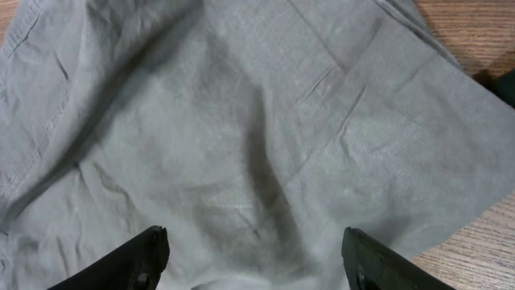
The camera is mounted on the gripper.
The grey cloth seen at (x=254, y=124) is located 99 millimetres from the end effector's fingertips.
